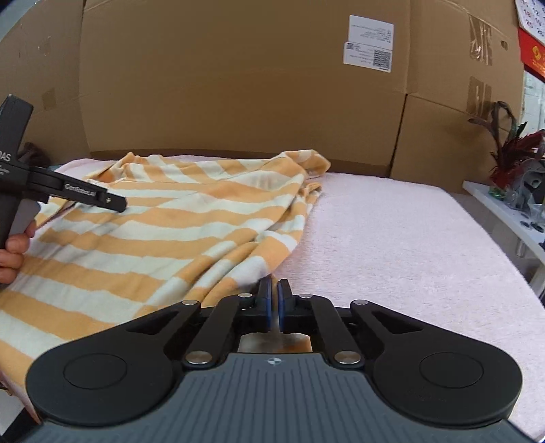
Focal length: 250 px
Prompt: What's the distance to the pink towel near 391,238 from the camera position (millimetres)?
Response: I'd say 246 mm.

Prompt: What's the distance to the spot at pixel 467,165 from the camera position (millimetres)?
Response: I'd say 403 mm.

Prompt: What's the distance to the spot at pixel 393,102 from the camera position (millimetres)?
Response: I'd say 360 mm.

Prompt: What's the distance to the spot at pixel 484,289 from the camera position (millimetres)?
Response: I'd say 169 mm.

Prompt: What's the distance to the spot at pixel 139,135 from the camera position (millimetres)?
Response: I'd say 450 mm.

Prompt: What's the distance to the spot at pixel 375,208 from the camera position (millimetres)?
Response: I'd say 306 mm.

